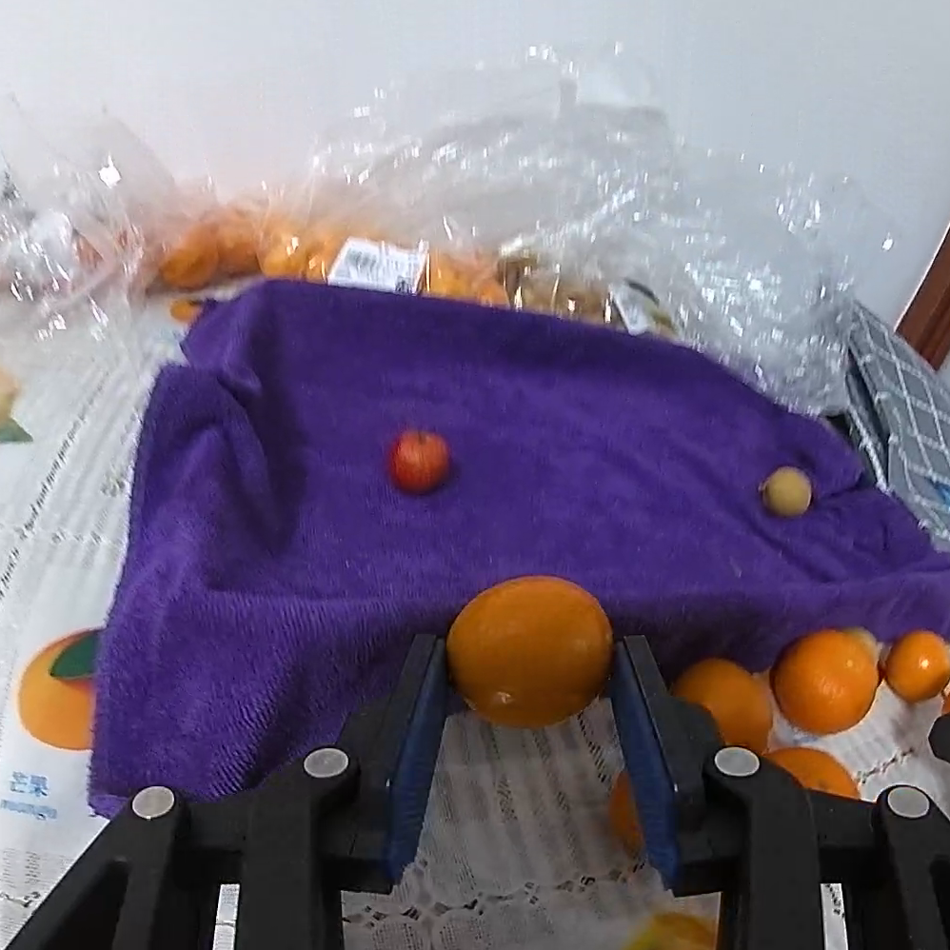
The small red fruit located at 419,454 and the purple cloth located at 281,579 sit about 2.8 inches from each other.
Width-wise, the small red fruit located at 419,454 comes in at 0.9 inches.
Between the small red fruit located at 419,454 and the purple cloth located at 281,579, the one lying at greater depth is the small red fruit.
